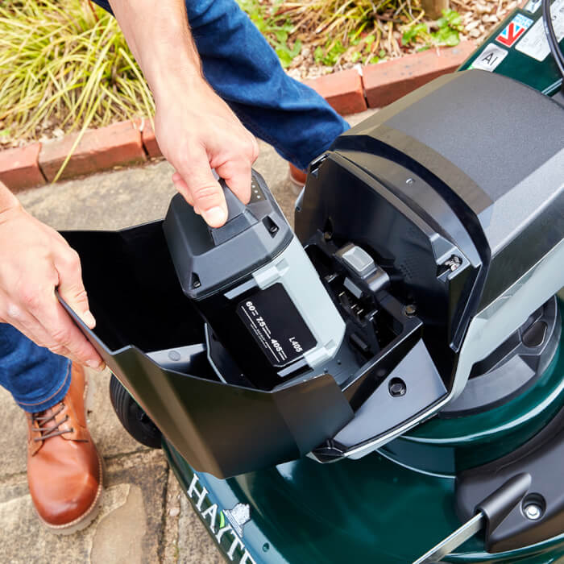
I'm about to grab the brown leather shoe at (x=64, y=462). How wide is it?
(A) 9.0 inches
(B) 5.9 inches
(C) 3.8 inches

(C) 3.8 inches

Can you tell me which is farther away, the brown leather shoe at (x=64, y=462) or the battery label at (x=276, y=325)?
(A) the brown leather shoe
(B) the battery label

(A) the brown leather shoe

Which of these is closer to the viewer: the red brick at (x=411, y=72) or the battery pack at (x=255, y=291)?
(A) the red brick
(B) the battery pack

(B) the battery pack

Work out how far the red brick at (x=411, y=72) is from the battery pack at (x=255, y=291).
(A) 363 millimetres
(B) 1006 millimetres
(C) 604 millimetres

(B) 1006 millimetres

